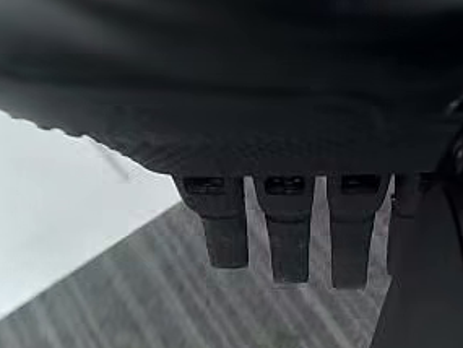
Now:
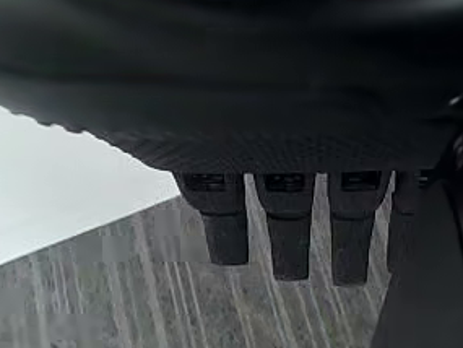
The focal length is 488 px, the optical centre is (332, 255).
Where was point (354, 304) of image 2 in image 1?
[271, 321]
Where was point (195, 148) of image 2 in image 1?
on the gripper
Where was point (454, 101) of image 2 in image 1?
on the gripper
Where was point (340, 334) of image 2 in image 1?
out of view
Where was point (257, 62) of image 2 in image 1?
on the gripper
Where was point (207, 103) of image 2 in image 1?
on the gripper
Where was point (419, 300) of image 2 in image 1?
on the gripper
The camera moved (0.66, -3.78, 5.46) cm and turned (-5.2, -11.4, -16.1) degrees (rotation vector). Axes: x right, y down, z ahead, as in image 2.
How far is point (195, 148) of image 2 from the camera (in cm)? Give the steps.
Same point in image 1: it moves with the camera, so can't triangulate
Estimated depth ≈ 8.0 cm
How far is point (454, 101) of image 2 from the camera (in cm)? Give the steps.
Same point in image 1: it moves with the camera, so can't triangulate
Estimated depth ≈ 6.0 cm
